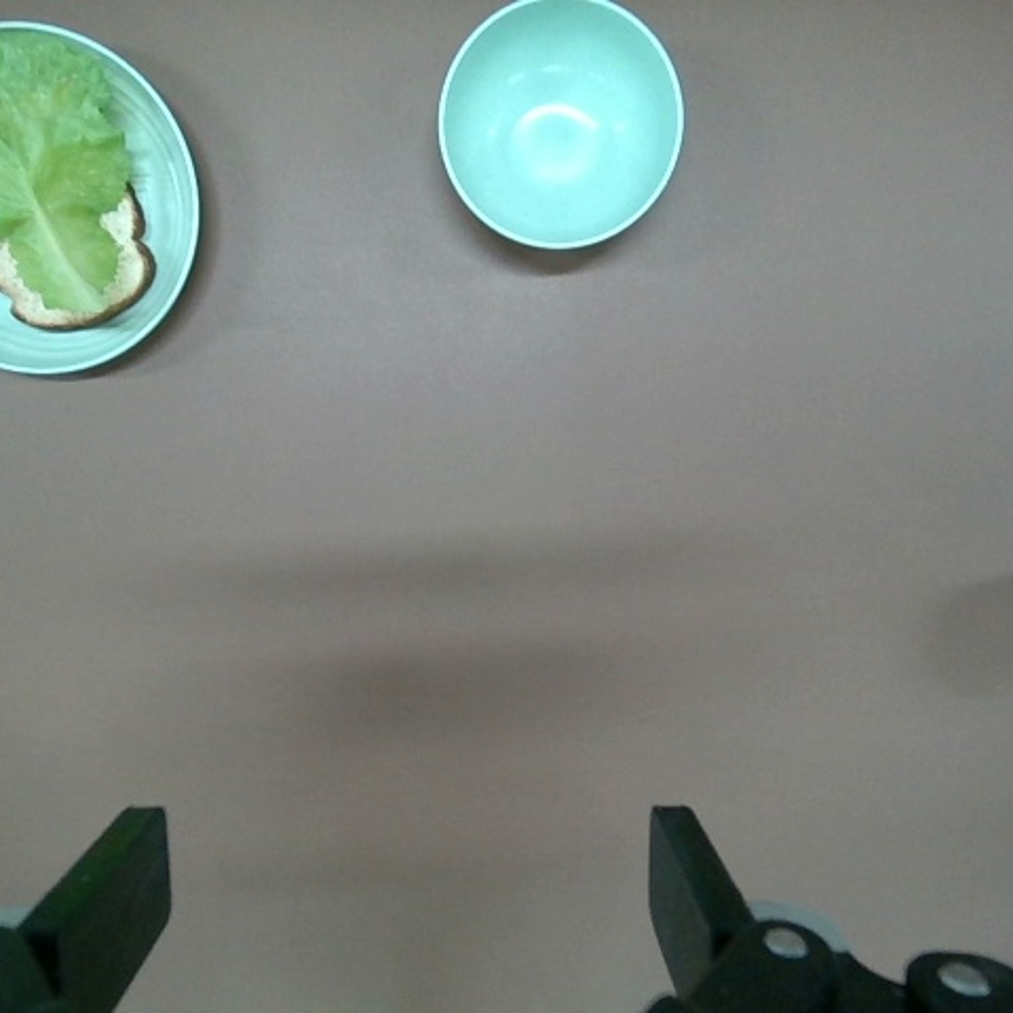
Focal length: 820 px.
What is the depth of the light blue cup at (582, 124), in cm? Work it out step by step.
Physical size ≈ 13.6 cm
Opposite edges: (440, 124), (682, 124)
Size in the image = 682 − 440 = 242 px
Distance = focal length × physical size ÷ size in the image = 820 × 13.6 ÷ 242 = 46.1 cm
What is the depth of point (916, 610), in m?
0.548
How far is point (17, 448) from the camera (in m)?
0.529
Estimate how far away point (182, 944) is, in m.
0.587
